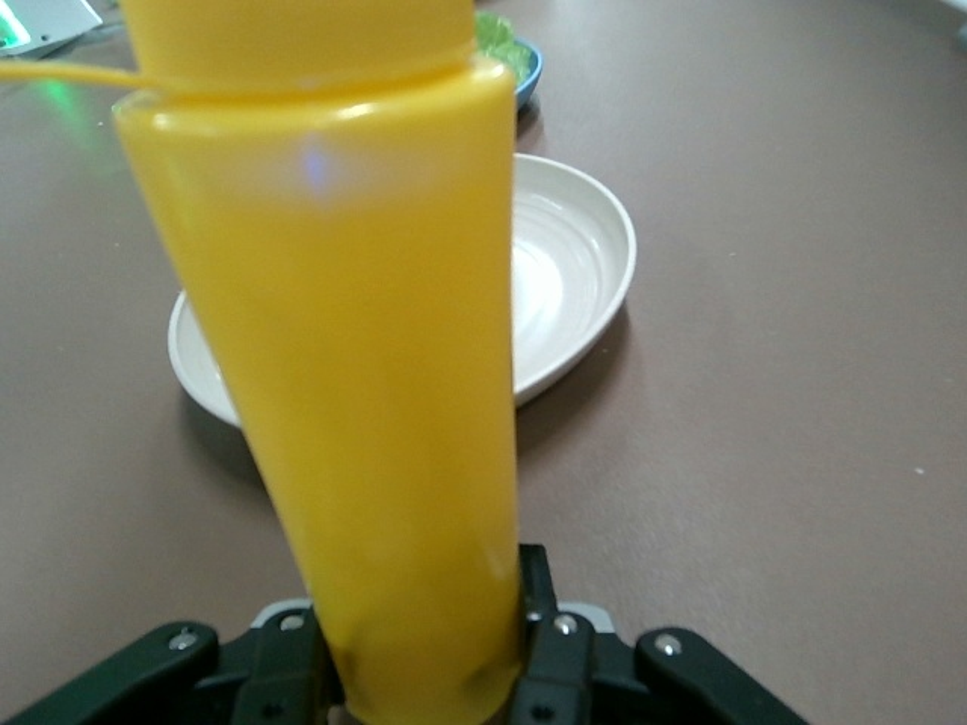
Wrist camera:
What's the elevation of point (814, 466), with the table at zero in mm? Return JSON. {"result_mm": 0}
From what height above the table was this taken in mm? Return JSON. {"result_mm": 162}
